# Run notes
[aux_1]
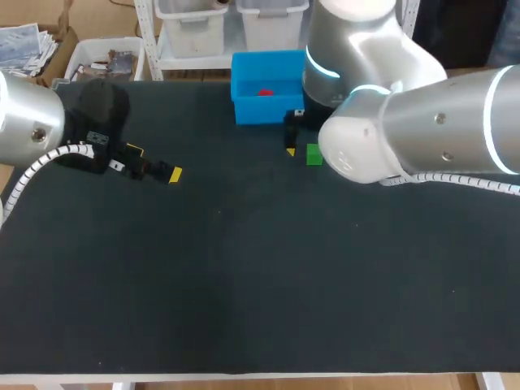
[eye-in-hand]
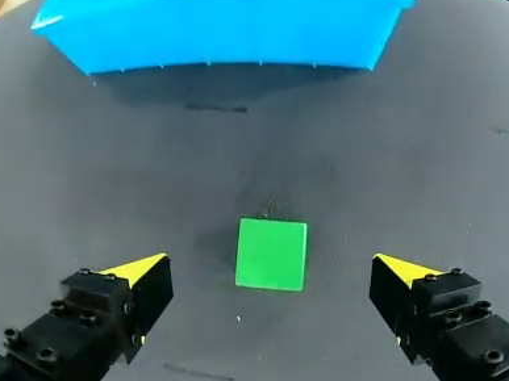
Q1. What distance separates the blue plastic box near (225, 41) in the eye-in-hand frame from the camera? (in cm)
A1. The camera is 14.6 centimeters from the blue plastic box near (225, 41) in the eye-in-hand frame.

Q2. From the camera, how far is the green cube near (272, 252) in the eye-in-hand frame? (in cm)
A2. It's roughly 11.2 centimeters from the lens.

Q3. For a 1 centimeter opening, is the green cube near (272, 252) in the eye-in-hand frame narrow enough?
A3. no

